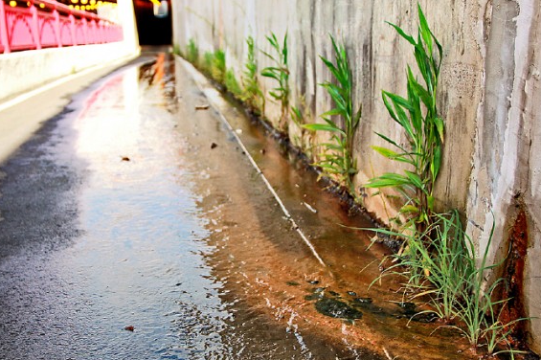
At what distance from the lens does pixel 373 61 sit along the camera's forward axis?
121 inches

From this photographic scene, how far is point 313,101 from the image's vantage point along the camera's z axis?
4354 millimetres

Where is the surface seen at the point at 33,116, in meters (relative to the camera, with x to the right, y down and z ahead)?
(-2.62, -0.70, 6.85)

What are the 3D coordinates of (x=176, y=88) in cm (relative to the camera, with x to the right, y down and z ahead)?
(-145, -141, 968)

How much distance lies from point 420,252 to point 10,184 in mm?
2725

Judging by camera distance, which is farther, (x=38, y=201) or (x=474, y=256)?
(x=38, y=201)

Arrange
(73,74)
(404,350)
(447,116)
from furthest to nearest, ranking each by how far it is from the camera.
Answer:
(73,74) → (447,116) → (404,350)

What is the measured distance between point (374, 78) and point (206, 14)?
10207mm

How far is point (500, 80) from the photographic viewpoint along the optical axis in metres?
1.96

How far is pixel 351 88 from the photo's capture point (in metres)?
3.46

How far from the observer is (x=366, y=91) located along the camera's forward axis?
3.23 meters

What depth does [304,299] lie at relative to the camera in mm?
2313

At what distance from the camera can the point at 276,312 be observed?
2210mm

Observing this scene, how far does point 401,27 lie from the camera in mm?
2728

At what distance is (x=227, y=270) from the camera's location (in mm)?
2615

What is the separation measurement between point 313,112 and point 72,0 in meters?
31.3

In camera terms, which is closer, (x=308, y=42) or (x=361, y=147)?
(x=361, y=147)

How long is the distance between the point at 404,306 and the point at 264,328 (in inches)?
20.4

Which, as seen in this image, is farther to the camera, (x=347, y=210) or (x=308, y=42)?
(x=308, y=42)

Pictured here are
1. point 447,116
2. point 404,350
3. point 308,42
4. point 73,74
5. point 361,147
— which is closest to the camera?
point 404,350

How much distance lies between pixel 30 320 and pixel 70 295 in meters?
0.23

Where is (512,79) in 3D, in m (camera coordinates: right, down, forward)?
(0.71, -0.30, 1.90)

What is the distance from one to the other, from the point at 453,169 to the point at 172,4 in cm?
2421
